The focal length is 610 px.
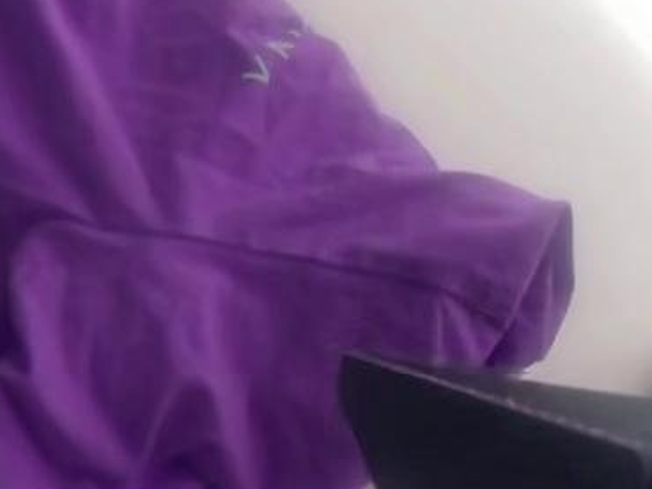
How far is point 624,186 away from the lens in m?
0.323

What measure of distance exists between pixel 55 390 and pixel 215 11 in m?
0.145

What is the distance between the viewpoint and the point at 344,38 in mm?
268

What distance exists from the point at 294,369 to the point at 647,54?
1.134ft

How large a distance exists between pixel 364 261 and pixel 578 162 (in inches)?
7.05

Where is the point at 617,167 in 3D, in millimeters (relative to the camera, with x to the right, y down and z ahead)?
(173, -41, 324)

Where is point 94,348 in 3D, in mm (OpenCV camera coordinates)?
(-64, 30, 160)

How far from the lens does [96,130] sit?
0.589ft

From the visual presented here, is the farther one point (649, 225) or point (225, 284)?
point (649, 225)

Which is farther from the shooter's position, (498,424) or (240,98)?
(240,98)

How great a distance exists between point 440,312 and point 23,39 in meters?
0.165

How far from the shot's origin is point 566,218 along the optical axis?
0.216 m

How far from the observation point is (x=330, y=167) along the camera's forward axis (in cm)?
21.5

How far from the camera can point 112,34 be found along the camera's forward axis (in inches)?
7.91

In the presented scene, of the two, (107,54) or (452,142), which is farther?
(452,142)

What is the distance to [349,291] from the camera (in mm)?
191

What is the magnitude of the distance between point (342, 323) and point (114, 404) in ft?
0.241

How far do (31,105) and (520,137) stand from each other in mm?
228

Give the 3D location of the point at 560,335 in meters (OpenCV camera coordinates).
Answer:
(0.116, 0.044, 0.280)

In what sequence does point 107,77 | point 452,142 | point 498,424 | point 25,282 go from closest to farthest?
point 498,424, point 25,282, point 107,77, point 452,142

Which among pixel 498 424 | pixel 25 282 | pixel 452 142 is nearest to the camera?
pixel 498 424

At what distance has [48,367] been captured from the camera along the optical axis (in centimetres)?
15.0

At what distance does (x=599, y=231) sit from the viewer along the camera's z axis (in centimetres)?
30.6
